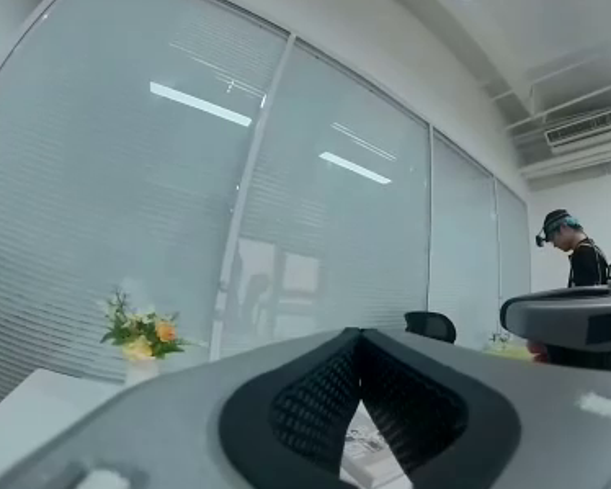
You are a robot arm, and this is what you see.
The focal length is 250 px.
Q: Estimate depth: pixel (551, 264).
1: 0.31 m 2: 1.10 m 3: 0.58 m 4: 2.08 m
A: 4
Q: Give the depth of pixel (548, 177) relative to the camera.
1: 4.82 m 2: 2.24 m
A: 2
Q: Okay, pixel (188, 339) versus pixel (386, 38): which one's closer to the camera?
1: pixel (386, 38) 2: pixel (188, 339)
A: 2
Q: How far off is pixel (131, 213) from whoever took this picture?
1: 0.37 m 2: 0.72 m
A: 2
